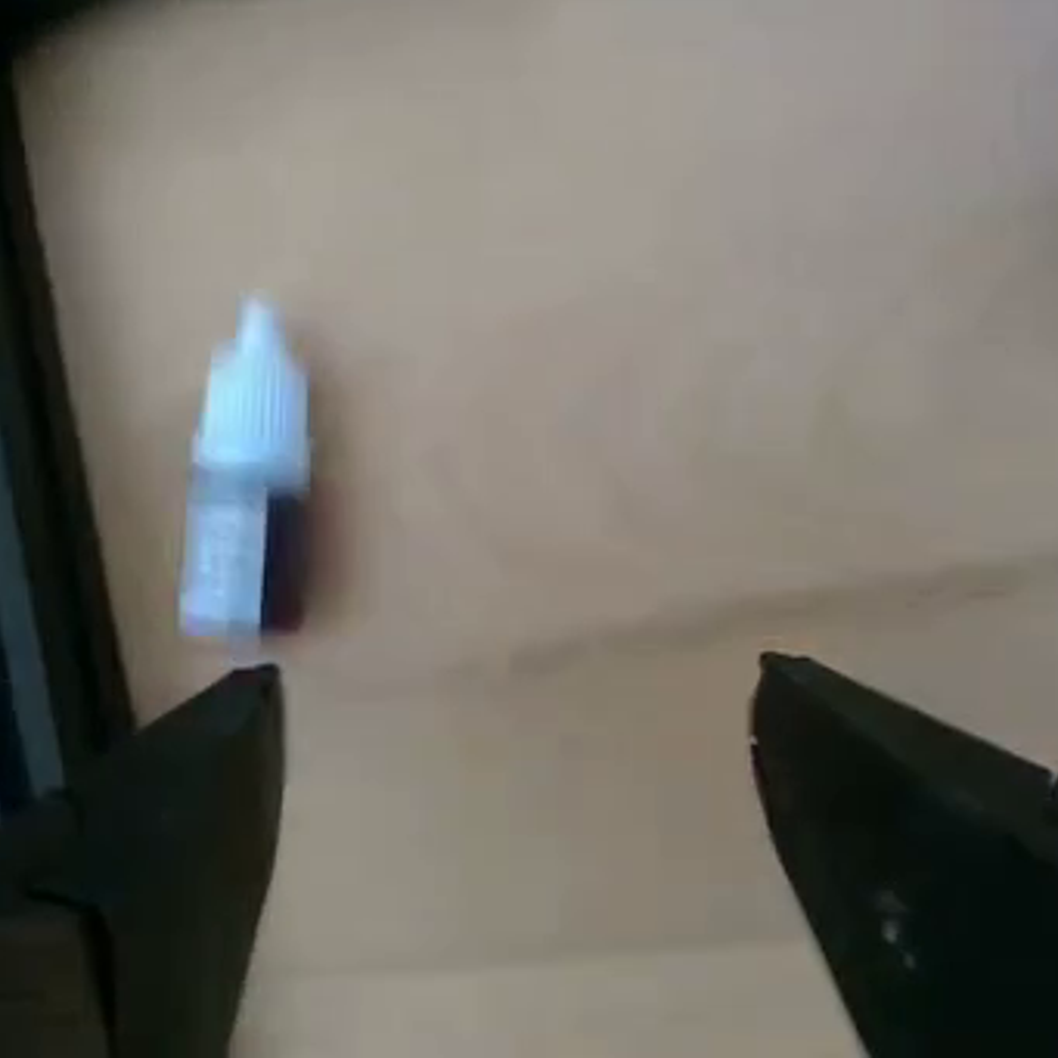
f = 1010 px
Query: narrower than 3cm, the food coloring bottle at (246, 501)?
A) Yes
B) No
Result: A
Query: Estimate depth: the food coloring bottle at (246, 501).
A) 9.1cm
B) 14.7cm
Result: B
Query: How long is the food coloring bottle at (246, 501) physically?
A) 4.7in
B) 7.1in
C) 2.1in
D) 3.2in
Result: C
